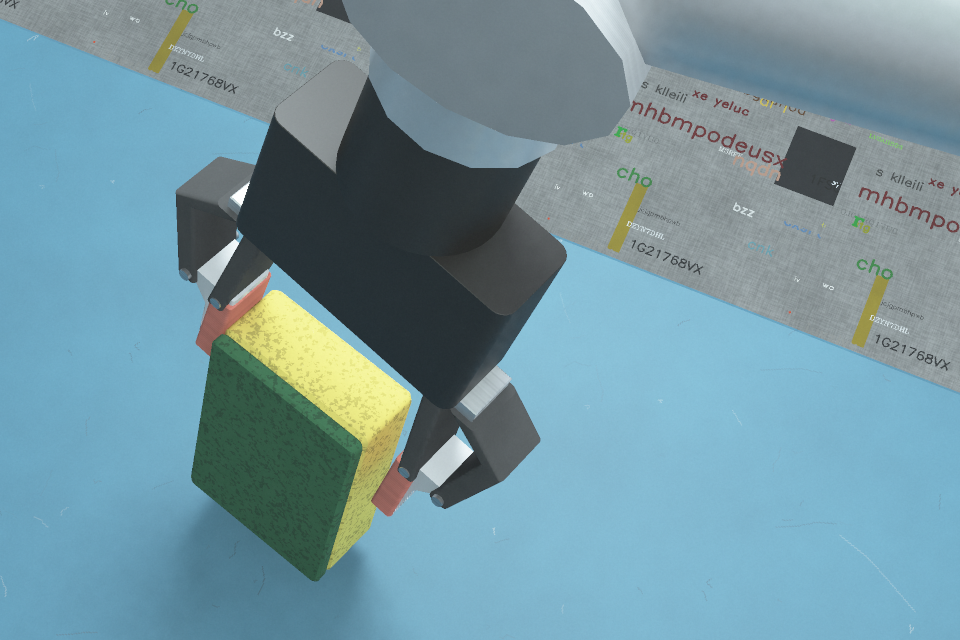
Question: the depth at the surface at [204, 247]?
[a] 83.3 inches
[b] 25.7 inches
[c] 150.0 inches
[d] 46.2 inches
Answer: b

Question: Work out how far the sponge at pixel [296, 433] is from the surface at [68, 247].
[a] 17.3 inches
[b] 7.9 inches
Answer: b

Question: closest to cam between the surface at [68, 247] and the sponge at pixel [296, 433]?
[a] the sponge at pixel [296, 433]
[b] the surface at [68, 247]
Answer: a

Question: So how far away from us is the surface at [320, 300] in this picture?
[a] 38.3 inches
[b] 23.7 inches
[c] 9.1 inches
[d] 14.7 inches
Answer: b

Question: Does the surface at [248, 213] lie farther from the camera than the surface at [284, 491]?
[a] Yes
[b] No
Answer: b

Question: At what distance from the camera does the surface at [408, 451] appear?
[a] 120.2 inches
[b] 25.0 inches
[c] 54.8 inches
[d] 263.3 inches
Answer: b

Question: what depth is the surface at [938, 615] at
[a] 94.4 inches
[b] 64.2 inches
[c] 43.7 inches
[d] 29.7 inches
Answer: d

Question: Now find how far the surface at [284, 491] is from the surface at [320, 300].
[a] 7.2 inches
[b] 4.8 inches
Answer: b

